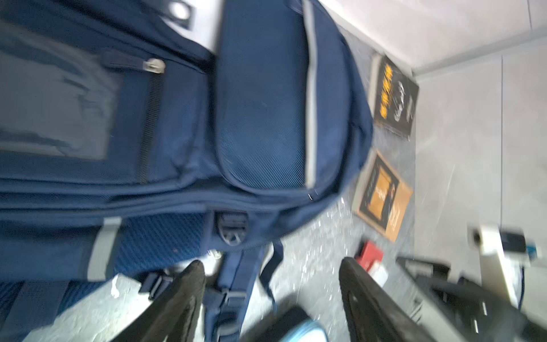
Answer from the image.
Distance from the jaw tips to the bag @ <207, 118> along the approach axis, in cm?
Answer: It's 11.8 cm.
Shift needed to aim at the bag @ <207, 118>, excluding any forward motion, in cm?
Answer: I'd say 5.9 cm to the left and 4.3 cm up.
